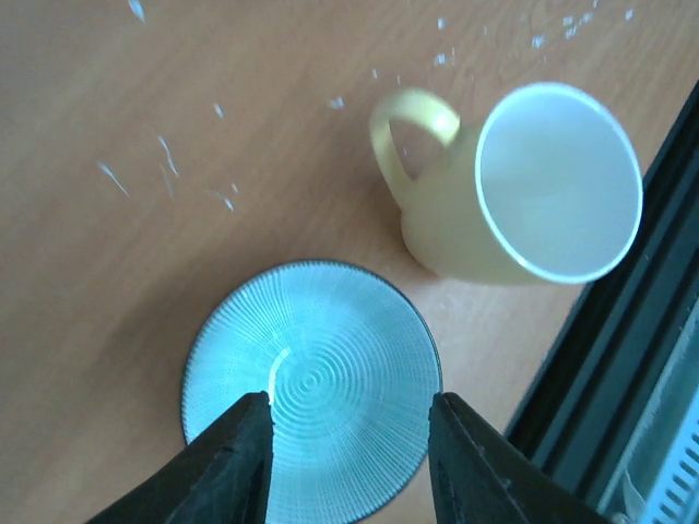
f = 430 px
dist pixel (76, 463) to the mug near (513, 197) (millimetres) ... 261
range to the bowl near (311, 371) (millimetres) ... 225
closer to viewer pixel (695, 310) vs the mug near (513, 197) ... mug near (513, 197)
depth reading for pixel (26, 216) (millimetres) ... 210
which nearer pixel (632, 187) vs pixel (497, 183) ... pixel (632, 187)
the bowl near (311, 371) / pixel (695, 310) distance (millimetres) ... 285
